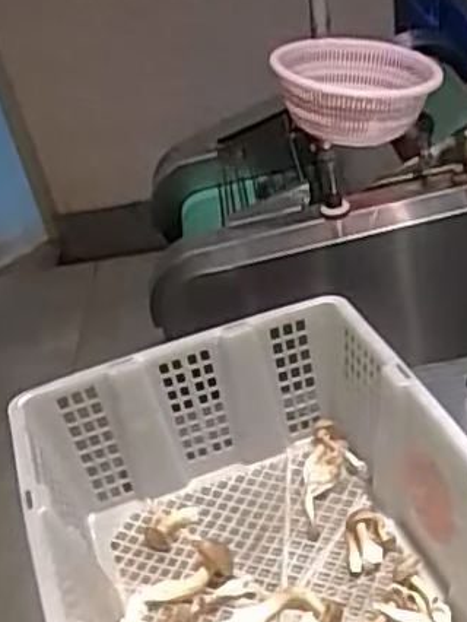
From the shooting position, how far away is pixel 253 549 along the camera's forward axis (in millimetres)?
818

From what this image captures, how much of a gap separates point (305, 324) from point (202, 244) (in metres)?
0.645

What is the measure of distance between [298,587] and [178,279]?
852 mm

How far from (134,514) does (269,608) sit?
0.724 ft

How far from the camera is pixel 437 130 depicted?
160.9 cm

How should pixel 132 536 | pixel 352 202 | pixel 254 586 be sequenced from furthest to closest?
pixel 352 202 > pixel 132 536 > pixel 254 586

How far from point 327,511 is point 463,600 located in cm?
18.0

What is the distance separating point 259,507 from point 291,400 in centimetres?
13.0

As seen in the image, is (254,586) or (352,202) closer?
(254,586)

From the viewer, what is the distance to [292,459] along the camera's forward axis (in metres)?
0.921

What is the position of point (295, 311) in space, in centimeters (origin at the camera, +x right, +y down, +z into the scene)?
(6.6, 0.2, 88.3)

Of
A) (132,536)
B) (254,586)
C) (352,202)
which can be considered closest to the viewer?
(254,586)

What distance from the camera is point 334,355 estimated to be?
0.894 metres

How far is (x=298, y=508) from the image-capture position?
33.55 inches

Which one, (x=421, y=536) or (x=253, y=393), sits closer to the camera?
(x=421, y=536)

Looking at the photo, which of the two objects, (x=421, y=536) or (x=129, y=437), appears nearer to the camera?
(x=421, y=536)

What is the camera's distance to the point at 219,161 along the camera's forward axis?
6.114 feet

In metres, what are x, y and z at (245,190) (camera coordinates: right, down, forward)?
(0.031, -0.248, 1.858)

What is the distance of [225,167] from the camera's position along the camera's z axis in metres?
1.869

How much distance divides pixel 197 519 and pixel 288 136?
1.130 metres

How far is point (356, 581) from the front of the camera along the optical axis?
2.472ft

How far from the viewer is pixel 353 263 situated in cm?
144.7

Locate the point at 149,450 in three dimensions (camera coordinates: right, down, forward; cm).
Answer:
(-9.2, 15.2, 90.1)
